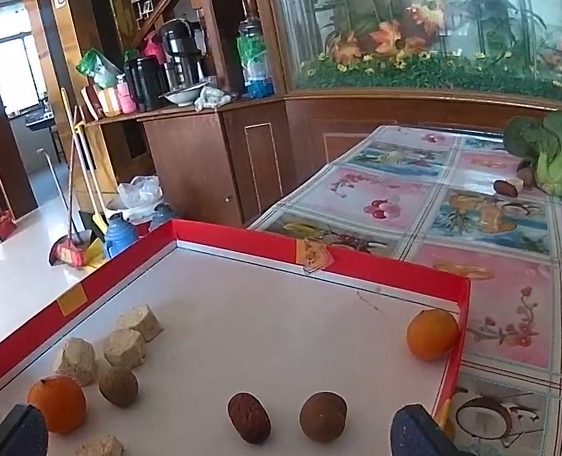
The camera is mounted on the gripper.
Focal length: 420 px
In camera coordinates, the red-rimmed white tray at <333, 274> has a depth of 308 mm.
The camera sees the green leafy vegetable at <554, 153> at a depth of 414 mm.
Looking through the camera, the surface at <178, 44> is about 1685 mm away.
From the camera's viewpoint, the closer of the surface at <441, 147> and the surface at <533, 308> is the surface at <533, 308>.
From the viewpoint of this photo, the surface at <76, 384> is 196 mm away.
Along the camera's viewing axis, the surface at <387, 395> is 209 mm out.
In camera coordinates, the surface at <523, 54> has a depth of 1101 mm.
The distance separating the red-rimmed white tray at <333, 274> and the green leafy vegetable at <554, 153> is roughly 331 mm.
